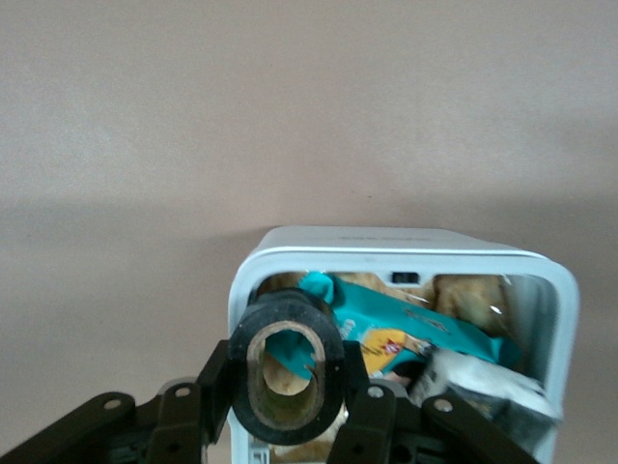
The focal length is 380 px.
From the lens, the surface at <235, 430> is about 17.0 centimetres away.
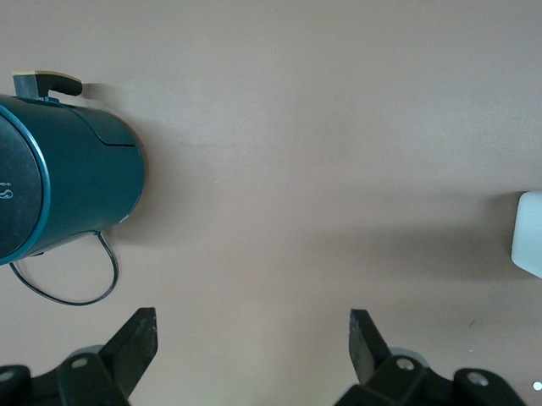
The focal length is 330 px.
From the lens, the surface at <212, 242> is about 64.1 centimetres away.
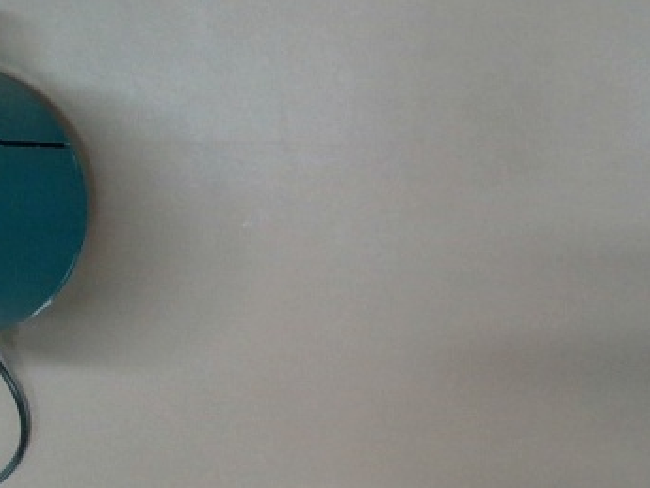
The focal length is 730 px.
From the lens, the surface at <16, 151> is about 55.2 centimetres away.
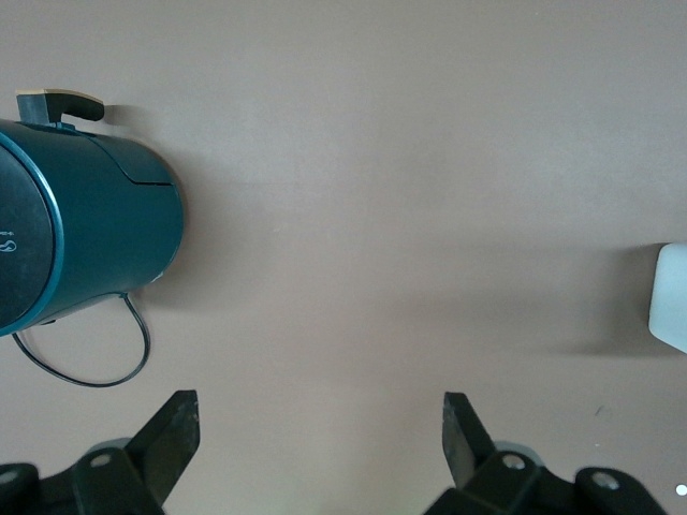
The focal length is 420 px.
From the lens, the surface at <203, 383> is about 66.6 centimetres away.
